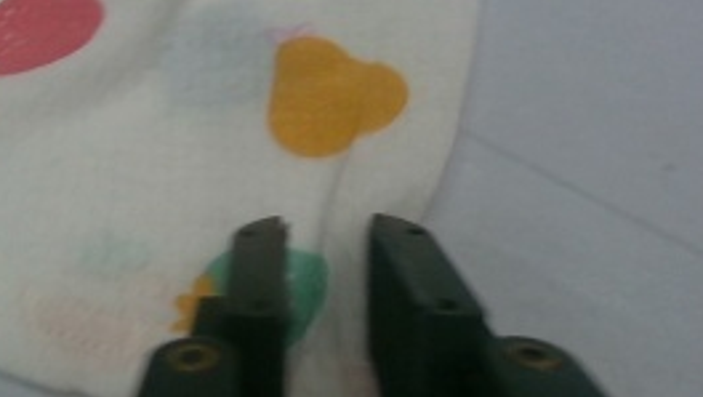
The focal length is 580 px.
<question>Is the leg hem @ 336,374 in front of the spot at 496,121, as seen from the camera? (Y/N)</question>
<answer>Y</answer>
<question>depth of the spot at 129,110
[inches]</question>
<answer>4.6 in</answer>
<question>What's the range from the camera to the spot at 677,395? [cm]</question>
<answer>10.8 cm</answer>
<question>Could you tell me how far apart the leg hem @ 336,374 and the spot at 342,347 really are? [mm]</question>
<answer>4 mm</answer>
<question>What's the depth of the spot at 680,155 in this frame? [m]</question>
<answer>0.128 m</answer>
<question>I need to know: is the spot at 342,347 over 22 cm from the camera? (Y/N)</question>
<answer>N</answer>
